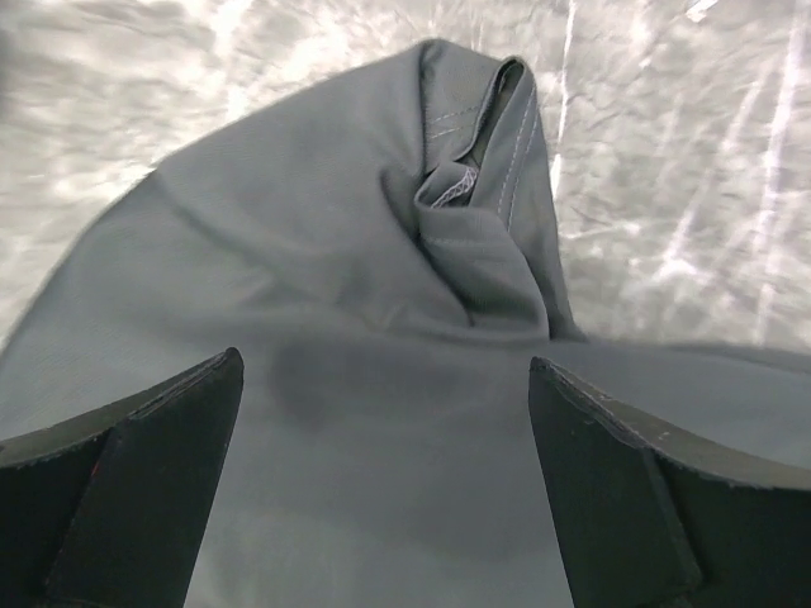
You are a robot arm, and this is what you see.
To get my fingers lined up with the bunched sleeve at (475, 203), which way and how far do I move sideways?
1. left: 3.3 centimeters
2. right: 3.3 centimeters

2. right: 3.3 centimeters

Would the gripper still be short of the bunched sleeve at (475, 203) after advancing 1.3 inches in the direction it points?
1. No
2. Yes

2. Yes

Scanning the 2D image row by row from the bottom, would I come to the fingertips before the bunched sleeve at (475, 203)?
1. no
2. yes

2. yes

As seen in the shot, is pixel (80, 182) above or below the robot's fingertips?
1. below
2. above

2. above

